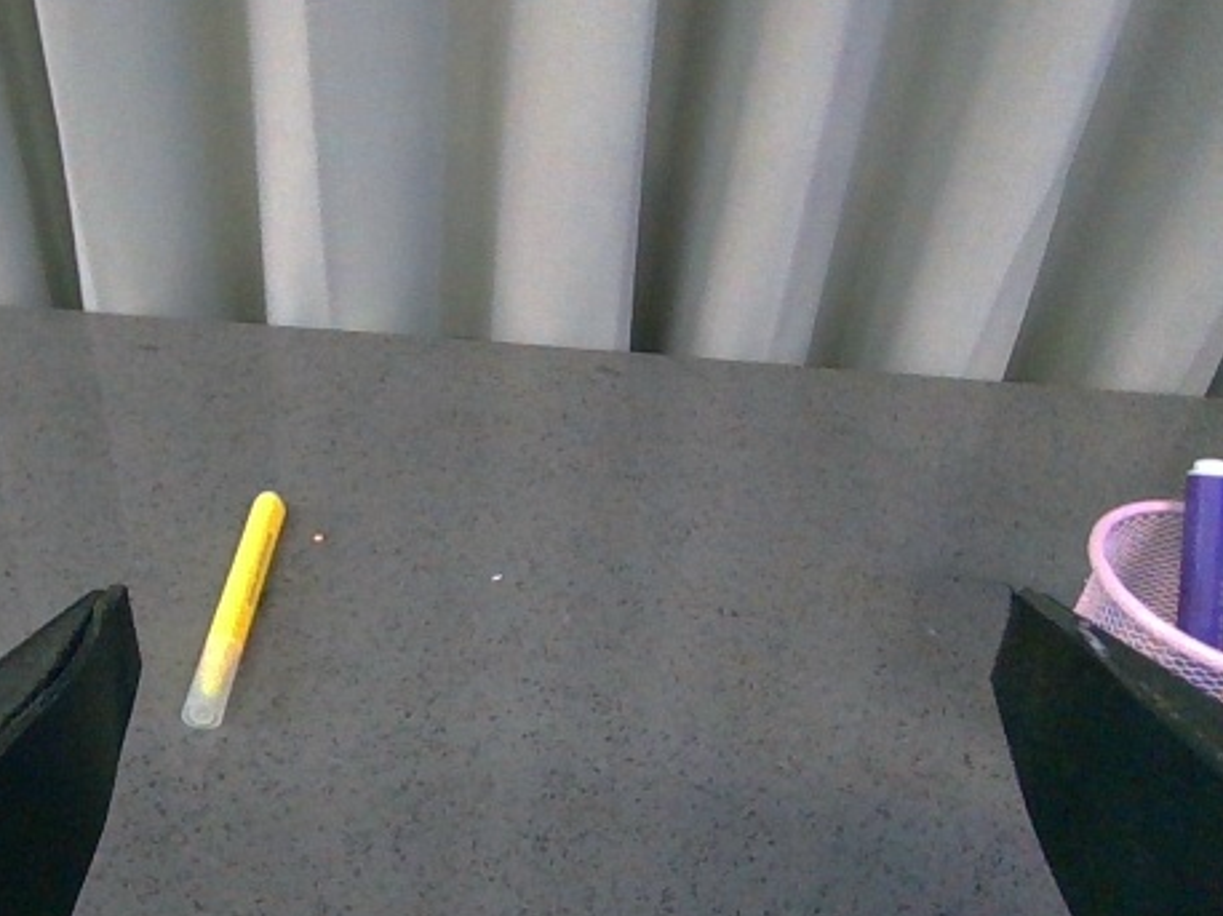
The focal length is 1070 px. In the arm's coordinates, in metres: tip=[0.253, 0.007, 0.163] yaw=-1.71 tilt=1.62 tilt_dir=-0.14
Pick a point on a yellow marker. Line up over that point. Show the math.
Yellow marker: pixel (236, 610)
Going straight down, the gripper lands: below the image
Error right in the image ≈ -0.095 m
Error up in the image ≈ 0.273 m
Image right, in the arm's axes = (cos(yaw), sin(yaw)) = (cos(-1.71), sin(-1.71)) = (-0.139, -0.990)
Image up, in the arm's axes = (-sin(yaw), cos(yaw)) = (0.990, -0.139)
Move = error right × image right + error up × image up = -0.095 × (-0.139, -0.990) + 0.273 × (0.990, -0.139) = (0.283, 0.056) m
Target = tip + move = (0.253, 0.007) + (0.283, 0.056) = (0.536, 0.063) m
Length of the move = √(0.283² + 0.056²) = 0.288 m
Lined up to begin with (within 0.02 m)? 0.288 ≥ 0.02, so no
